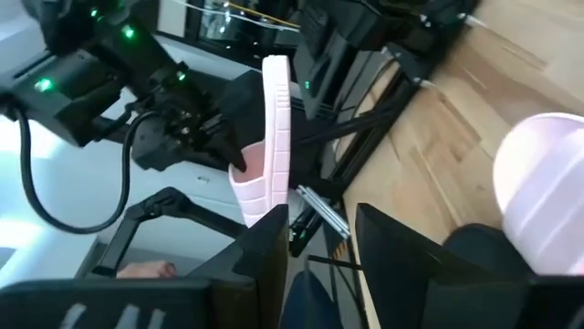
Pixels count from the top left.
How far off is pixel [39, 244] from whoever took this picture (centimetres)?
276.6 centimetres or so.

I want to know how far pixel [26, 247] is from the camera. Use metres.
I'd say 2.716 metres.

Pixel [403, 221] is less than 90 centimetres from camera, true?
Yes.

